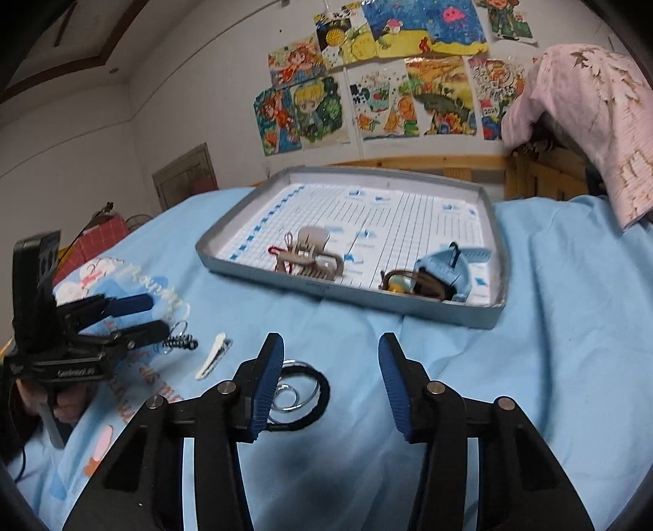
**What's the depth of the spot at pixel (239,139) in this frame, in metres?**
1.231 metres

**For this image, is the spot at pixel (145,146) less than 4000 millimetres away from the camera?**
Yes

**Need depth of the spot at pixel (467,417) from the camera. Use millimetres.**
63 millimetres

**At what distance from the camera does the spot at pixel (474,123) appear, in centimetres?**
74.6 centimetres

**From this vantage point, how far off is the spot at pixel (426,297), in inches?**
7.2 inches

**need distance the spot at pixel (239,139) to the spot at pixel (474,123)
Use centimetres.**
121.2 centimetres

